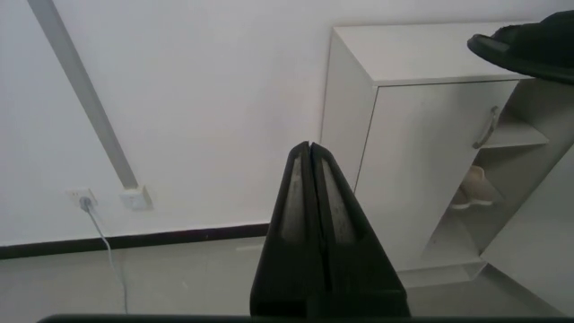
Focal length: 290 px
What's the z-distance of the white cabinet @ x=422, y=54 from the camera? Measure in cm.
That's 52.9 centimeters.
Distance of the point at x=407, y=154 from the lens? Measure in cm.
About 56.8 centimeters from the camera.
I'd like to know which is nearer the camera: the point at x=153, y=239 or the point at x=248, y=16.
The point at x=248, y=16 is nearer.
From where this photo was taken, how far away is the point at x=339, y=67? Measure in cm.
Roughly 61.7 centimeters.
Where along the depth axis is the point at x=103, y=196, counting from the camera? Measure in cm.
About 90.7 centimeters from the camera.
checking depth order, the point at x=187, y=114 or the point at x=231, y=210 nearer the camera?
That would be the point at x=187, y=114.
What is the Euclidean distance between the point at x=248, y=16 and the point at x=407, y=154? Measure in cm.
Around 43.1 centimeters.
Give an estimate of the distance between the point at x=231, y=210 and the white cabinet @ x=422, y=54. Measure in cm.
They're about 75.5 centimeters apart.
